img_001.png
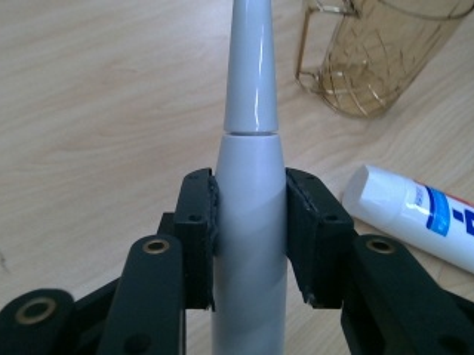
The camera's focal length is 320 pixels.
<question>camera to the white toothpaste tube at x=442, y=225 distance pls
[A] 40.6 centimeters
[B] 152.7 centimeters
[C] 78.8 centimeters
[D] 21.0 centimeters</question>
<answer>[D]</answer>
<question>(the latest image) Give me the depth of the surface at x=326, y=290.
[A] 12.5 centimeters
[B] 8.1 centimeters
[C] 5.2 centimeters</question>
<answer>[B]</answer>
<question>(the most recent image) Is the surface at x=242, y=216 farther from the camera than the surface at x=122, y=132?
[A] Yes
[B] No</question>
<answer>[B]</answer>
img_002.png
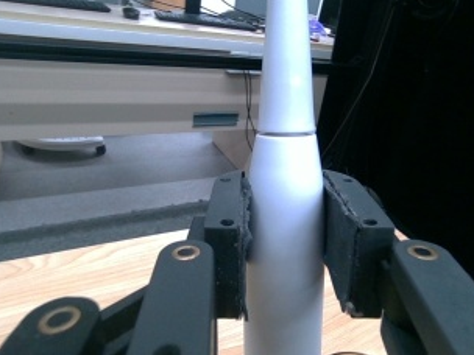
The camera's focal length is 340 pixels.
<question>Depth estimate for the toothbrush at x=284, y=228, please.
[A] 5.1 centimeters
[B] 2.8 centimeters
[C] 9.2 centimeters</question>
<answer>[C]</answer>
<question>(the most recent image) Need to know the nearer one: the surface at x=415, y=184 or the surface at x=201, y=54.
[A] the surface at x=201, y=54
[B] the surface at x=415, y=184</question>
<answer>[A]</answer>
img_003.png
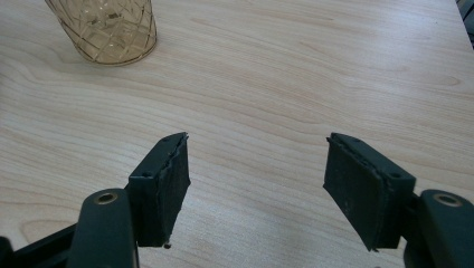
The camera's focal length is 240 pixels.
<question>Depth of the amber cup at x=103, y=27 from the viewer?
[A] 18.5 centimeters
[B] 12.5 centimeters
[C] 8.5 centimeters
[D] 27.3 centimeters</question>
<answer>[A]</answer>
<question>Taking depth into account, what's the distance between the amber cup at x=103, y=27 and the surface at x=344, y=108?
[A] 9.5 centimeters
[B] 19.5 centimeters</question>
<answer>[B]</answer>
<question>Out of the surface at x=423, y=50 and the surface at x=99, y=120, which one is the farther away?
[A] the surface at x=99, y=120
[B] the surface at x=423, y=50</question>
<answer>[B]</answer>
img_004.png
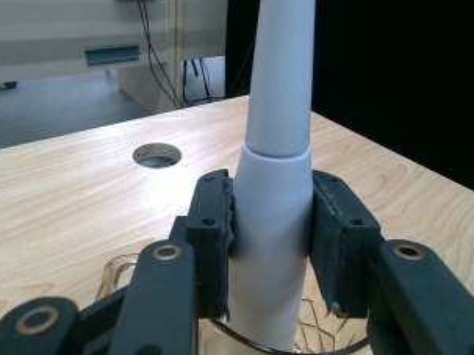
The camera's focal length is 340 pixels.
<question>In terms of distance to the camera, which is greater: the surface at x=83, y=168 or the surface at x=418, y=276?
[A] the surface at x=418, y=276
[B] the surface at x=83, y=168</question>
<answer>[B]</answer>
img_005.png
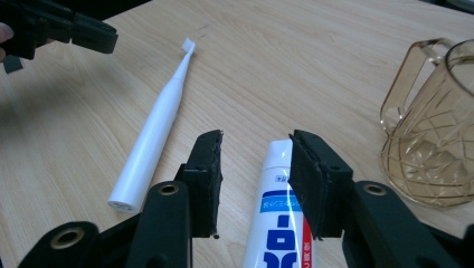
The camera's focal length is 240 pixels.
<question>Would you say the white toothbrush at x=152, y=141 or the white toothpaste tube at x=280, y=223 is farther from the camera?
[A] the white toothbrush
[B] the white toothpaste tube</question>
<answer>[A]</answer>
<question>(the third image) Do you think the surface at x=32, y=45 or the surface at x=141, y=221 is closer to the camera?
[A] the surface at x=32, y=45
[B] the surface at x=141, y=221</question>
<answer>[B]</answer>
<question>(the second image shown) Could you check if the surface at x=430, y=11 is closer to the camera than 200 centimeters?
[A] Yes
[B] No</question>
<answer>[A]</answer>
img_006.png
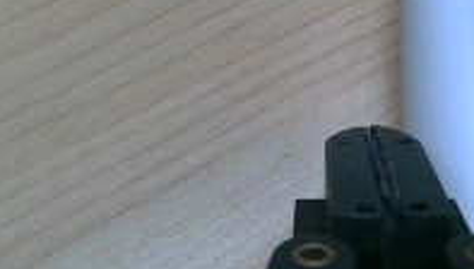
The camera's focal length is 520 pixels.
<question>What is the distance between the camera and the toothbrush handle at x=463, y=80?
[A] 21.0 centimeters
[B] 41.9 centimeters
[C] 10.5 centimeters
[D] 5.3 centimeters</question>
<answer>[C]</answer>
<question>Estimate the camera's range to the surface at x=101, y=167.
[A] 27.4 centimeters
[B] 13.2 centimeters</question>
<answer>[B]</answer>
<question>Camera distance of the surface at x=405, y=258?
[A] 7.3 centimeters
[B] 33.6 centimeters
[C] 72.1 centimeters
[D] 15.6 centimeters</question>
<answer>[A]</answer>
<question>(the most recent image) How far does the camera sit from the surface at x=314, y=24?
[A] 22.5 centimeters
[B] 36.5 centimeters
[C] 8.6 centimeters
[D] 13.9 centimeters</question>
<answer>[D]</answer>
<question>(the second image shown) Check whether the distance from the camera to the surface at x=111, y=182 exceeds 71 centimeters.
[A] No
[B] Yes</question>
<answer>[B]</answer>
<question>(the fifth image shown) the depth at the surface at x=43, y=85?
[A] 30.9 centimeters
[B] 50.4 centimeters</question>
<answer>[A]</answer>
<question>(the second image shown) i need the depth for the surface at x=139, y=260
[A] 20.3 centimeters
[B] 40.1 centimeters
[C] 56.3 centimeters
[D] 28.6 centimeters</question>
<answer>[B]</answer>
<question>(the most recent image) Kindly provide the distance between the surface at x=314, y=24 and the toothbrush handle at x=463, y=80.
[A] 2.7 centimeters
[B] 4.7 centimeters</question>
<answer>[B]</answer>
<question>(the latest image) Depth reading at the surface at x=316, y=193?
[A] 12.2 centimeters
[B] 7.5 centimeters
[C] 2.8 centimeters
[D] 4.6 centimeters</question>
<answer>[A]</answer>
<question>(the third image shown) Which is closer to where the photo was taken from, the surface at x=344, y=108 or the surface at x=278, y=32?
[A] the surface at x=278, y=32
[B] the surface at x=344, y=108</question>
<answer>[B]</answer>
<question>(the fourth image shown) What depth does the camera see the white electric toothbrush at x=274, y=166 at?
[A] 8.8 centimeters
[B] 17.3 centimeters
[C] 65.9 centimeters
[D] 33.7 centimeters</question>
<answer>[A]</answer>
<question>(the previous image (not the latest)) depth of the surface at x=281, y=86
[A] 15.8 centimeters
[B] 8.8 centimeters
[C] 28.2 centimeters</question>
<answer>[C]</answer>
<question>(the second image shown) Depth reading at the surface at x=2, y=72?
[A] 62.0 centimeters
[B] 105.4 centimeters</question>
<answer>[B]</answer>
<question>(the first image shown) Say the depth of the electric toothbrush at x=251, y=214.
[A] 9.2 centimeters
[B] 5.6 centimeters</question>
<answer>[A]</answer>
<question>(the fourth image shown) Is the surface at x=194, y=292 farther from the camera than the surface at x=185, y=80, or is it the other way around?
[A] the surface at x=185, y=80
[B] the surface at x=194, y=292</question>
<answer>[A]</answer>
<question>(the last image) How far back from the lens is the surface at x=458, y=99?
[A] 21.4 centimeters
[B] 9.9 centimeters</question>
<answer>[B]</answer>
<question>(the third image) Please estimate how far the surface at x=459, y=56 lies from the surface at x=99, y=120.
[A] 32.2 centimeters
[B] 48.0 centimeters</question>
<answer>[A]</answer>
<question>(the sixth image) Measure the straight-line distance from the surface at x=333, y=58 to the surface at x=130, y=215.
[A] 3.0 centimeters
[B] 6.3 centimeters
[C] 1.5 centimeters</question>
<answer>[B]</answer>
